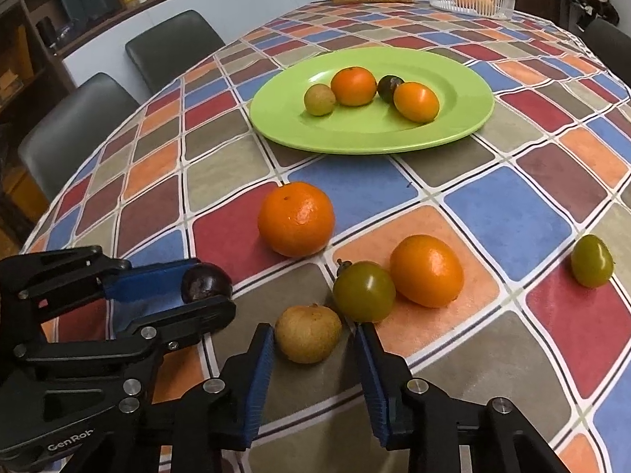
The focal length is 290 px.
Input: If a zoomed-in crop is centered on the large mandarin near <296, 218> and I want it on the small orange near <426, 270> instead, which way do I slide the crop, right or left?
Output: right
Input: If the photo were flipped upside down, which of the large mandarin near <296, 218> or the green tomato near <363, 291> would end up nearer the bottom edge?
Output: the large mandarin
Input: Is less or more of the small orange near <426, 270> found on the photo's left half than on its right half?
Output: less
